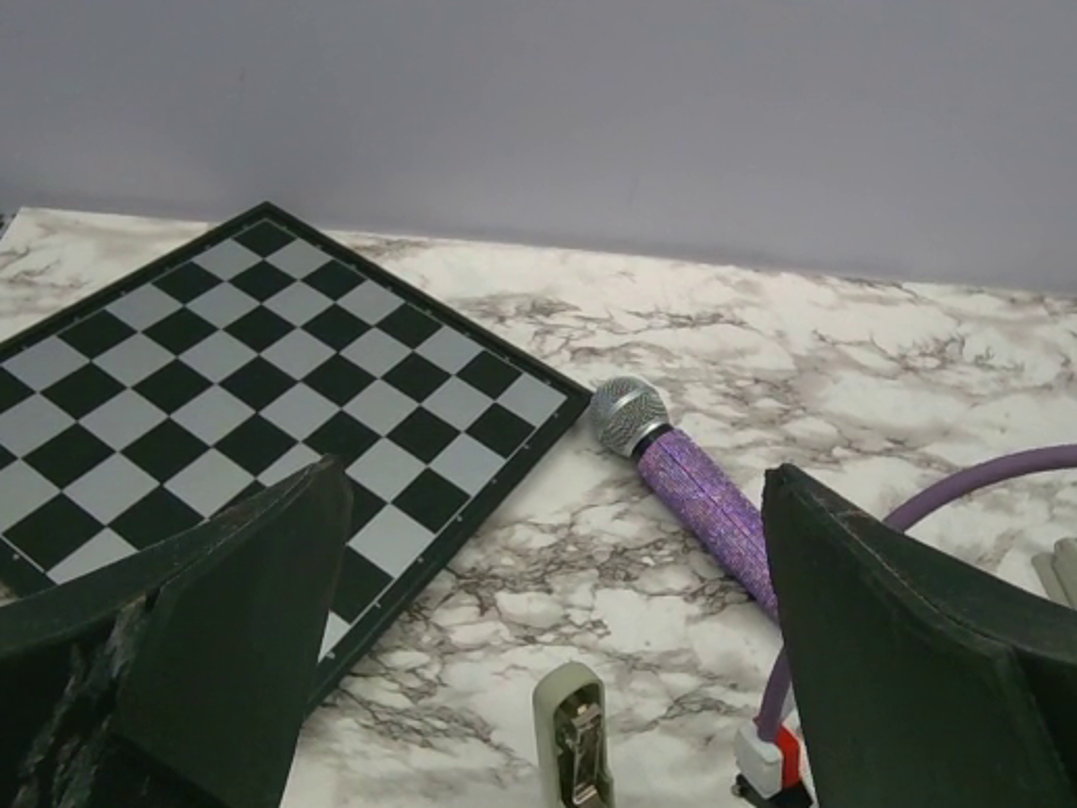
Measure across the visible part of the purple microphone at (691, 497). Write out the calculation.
Actual size ≈ 4.0 cm
Edges: (675, 514), (720, 470)
Size in the image = √((720 − 675)² + (514 − 470)²) = 63 px
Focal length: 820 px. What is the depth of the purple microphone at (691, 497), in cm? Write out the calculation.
Depth = focal length × actual size / size in the image = 820 × 4.0 / 63 = 52.1 cm
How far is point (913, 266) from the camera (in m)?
0.776
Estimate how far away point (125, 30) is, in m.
0.555
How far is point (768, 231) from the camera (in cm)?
72.9
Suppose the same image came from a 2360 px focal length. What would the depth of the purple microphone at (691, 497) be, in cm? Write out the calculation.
Depth = focal length × actual size / size in the image = 2360 × 4.0 / 63 = 149.8 cm
